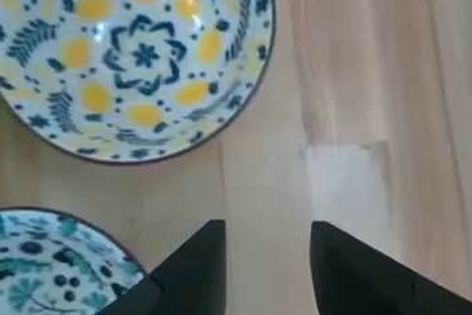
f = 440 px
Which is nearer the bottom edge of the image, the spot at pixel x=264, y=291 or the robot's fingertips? The spot at pixel x=264, y=291 is nearer the bottom of the image than the robot's fingertips.
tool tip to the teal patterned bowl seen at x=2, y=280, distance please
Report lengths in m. I estimate 0.147 metres.
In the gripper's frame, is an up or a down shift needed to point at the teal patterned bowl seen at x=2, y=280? Move the gripper down.
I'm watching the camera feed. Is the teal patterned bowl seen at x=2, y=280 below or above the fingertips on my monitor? In the photo, the teal patterned bowl seen at x=2, y=280 is below the fingertips.
